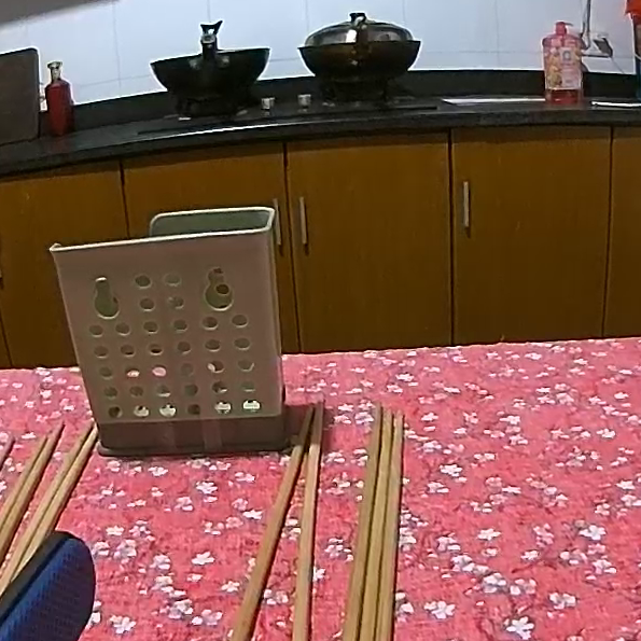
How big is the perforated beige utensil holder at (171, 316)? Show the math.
True size: about 15.9 cm
Edge pixels: (161, 215), (177, 453)
Apparent size = sqrt((177 - 161)^2 + (453 - 215)^2) = 239 px
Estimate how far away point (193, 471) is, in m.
0.404
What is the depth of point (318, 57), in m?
1.637
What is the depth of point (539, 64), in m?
1.997
